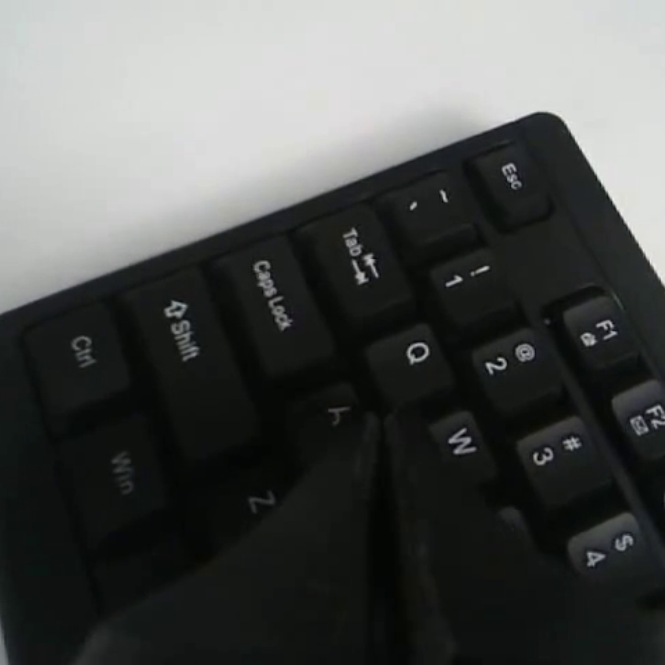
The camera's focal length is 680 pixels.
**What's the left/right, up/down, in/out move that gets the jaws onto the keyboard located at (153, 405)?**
left: 42 millimeters, up: 11 millimeters, forward: 14 millimeters

